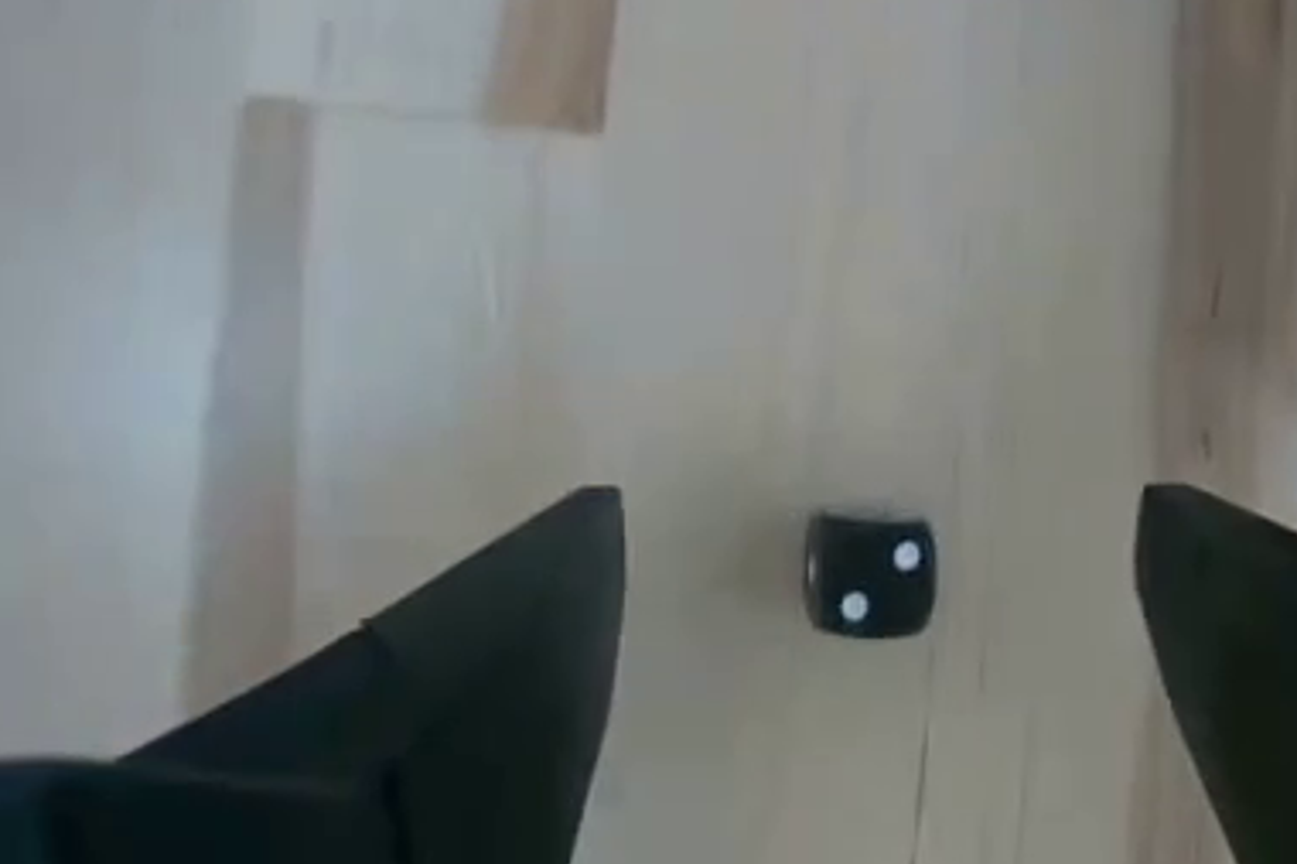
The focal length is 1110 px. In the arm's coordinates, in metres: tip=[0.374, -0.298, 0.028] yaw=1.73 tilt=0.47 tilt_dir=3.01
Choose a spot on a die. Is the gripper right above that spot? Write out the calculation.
Die: pixel (868, 554)
Spot straight below the gripper: (848, 518)
Error right in the image ~ 0.001 m
Error up in the image ~ -0.004 m
Image right, in the arm's axes = (cos(yaw), sin(yaw)) = (cos(1.73), sin(1.73)) = (-0.159, 0.987)
Image up, in the arm's axes = (-sin(yaw), cos(yaw)) = (-0.987, -0.159)
Move = error right * image right + error up * image up = 0.001 * (-0.159, 0.987) + (-0.004) * (-0.987, -0.159) = (0.004, 0.002) m
Goal = tip + move = (0.374, -0.298) + (0.004, 0.002) = (0.378, -0.296) m
Length of the move = sqrt(0.004**2 + 0.002**2) = 0.004 m
Lined up (within 0.02 m)? 0.004 < 0.02, so yes
